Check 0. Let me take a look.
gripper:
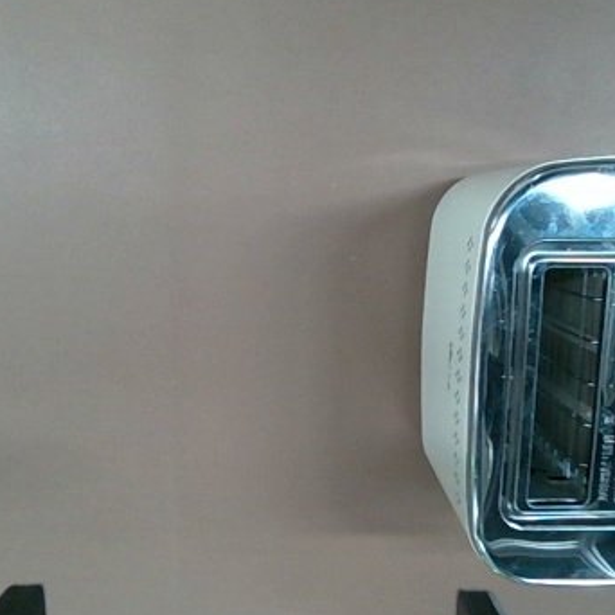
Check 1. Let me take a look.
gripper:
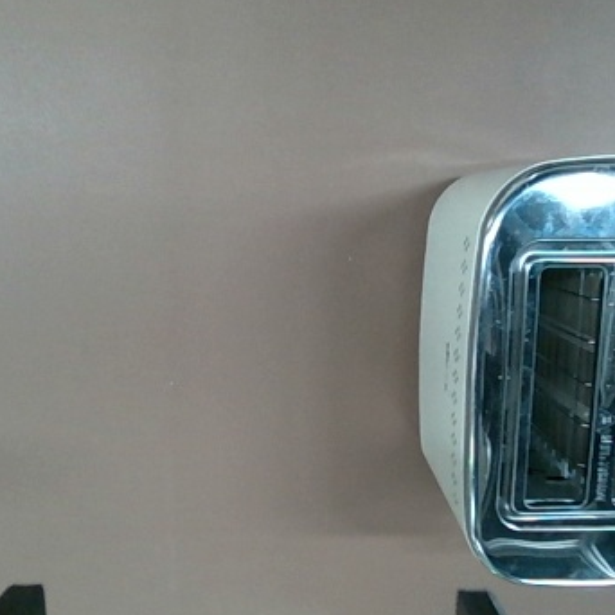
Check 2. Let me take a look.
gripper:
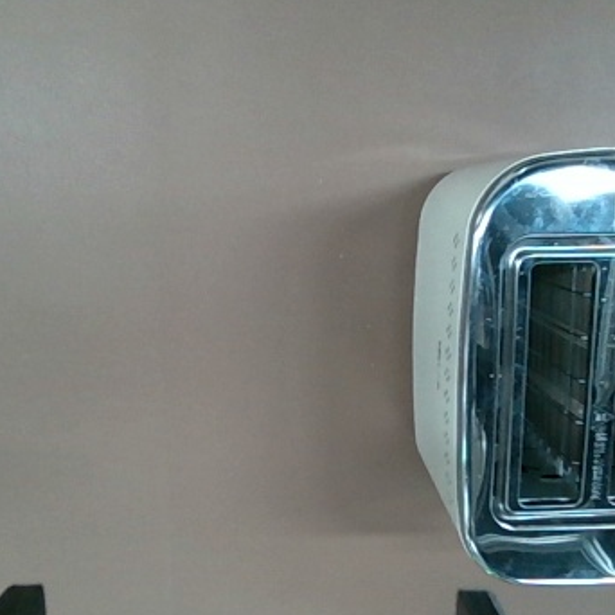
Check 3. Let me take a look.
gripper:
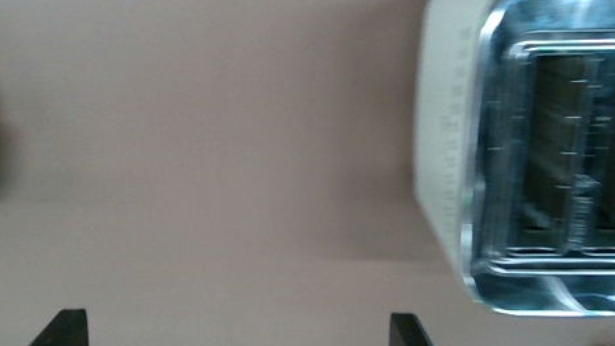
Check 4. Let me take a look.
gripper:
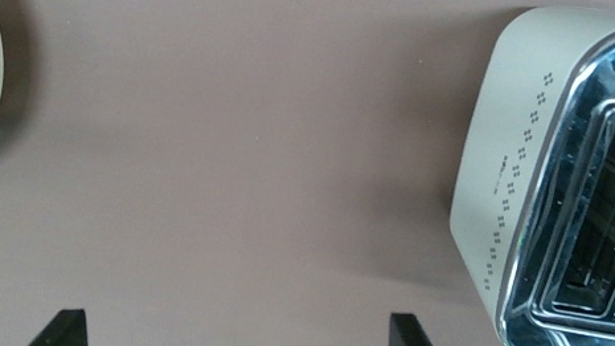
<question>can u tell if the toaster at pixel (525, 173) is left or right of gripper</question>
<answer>right</answer>
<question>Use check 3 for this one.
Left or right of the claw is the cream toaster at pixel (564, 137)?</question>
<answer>right</answer>
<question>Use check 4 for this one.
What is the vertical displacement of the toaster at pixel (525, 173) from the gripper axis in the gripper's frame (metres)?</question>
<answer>0.014 metres up</answer>
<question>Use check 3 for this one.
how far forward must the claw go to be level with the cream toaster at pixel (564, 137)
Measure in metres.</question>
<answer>0.186 metres</answer>
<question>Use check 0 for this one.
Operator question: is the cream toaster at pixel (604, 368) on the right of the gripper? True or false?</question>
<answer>true</answer>
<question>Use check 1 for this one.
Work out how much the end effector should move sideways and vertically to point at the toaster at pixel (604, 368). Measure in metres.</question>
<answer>0.181 metres right and 0.025 metres up</answer>
